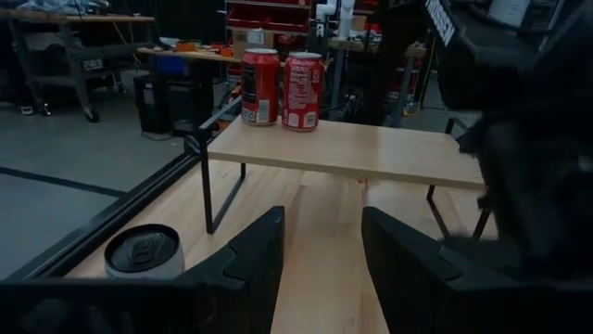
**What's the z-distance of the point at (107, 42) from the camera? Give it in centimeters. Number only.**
334.4

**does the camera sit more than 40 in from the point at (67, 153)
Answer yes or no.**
Yes.

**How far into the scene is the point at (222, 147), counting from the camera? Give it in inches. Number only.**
17.4

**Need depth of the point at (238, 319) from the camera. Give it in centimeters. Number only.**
5.1

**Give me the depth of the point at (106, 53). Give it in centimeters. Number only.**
317.0

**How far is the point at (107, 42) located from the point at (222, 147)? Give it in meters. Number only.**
3.816

